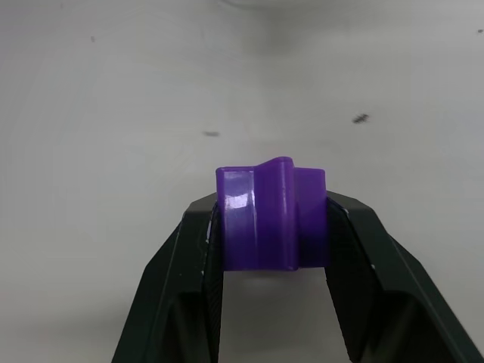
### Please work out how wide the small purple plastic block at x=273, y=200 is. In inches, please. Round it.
1in

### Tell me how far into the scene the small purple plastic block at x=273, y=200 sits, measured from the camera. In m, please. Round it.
0.08m

